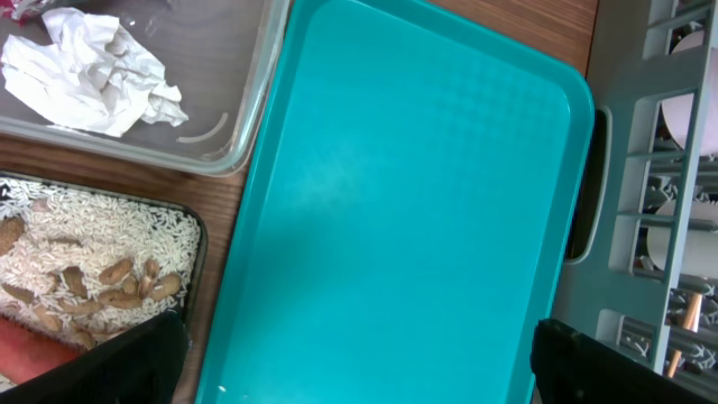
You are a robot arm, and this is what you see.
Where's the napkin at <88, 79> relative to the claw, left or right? left
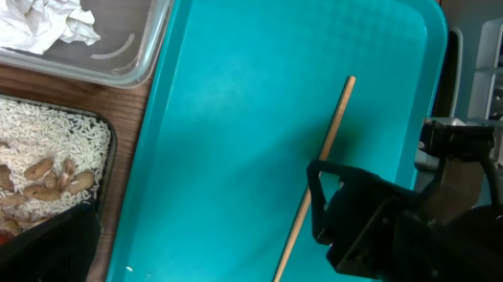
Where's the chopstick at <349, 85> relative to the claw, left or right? right
